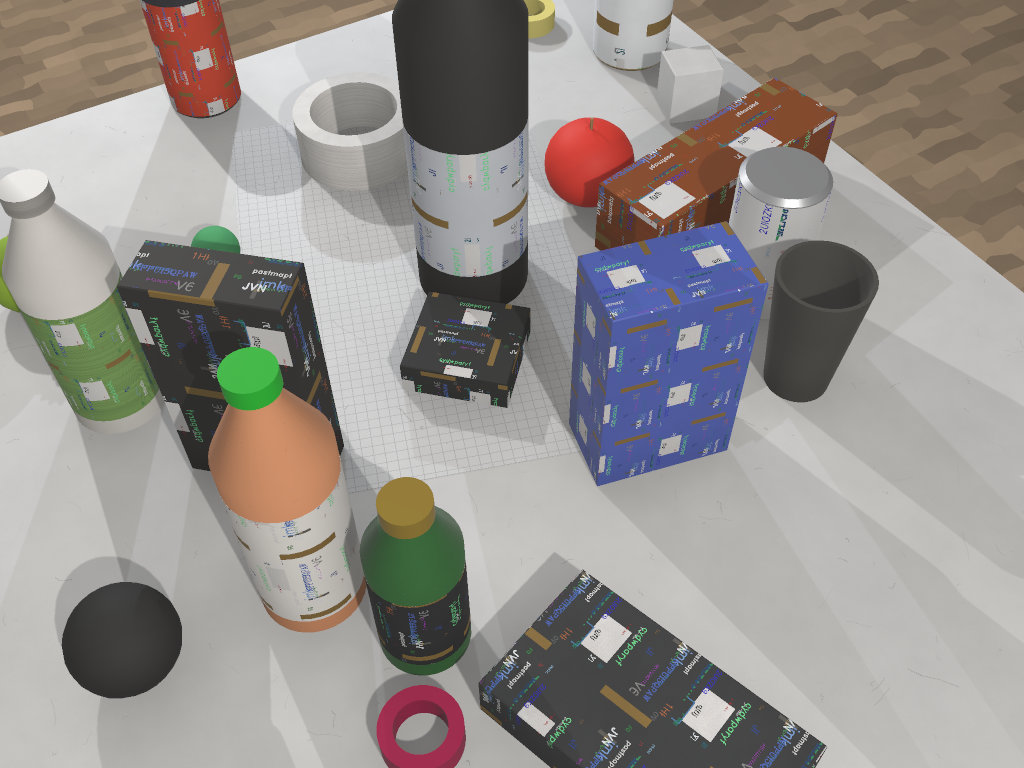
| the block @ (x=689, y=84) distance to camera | 0.958m |
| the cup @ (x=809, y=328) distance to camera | 0.709m |
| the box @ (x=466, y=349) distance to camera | 0.777m |
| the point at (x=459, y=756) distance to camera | 0.611m |
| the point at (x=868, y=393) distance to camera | 0.784m |
